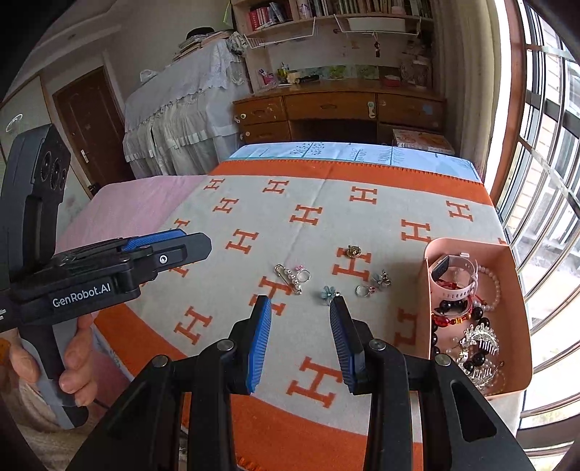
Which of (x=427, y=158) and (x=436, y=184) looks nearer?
(x=436, y=184)

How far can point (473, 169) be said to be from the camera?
1.280 feet

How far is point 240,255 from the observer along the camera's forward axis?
0.325m

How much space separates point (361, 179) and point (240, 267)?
0.902ft

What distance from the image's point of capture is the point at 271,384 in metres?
0.197

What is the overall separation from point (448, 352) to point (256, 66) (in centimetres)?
179.2

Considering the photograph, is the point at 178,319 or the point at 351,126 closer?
the point at 178,319

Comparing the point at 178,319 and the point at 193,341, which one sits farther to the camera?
the point at 178,319

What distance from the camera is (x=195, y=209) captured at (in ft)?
1.451

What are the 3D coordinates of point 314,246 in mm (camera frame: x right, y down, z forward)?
(22, -3, 312)

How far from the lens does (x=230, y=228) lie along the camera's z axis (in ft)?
1.223

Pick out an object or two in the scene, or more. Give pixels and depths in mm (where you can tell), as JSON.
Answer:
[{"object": "blanket", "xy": [326, 217], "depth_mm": 349}, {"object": "jewelry-filled pink box", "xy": [514, 290]}]

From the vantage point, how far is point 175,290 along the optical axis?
30.2cm

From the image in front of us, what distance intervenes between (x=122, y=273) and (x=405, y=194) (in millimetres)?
401

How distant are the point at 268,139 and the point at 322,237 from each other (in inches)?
47.08

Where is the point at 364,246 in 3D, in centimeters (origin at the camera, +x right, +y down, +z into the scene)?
(8.9, -0.3, 29.7)

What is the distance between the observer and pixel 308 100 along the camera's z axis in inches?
39.57

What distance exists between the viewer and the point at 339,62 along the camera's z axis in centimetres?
115.4
